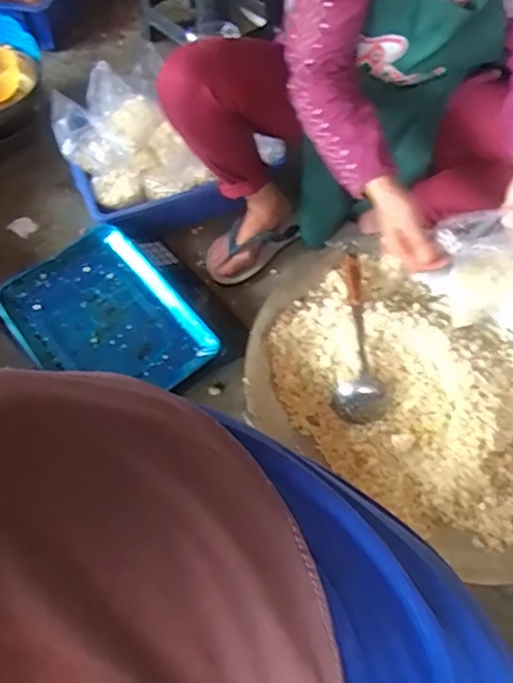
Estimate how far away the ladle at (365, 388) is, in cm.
95.5
